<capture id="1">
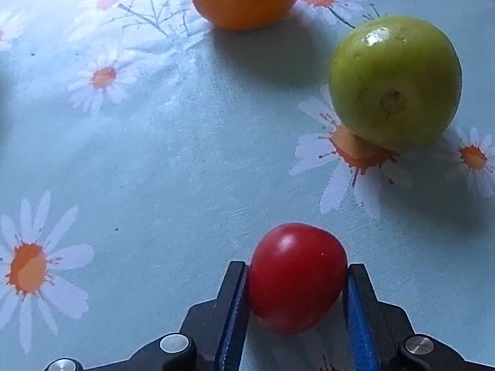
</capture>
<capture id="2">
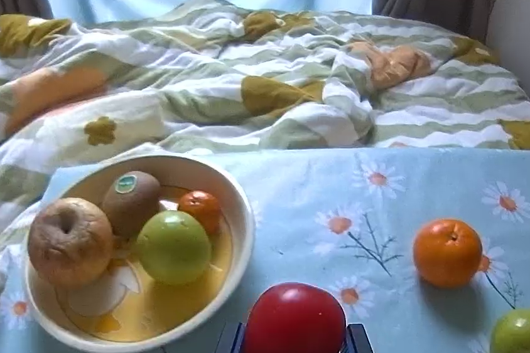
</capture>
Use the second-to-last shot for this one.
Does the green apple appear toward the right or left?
right
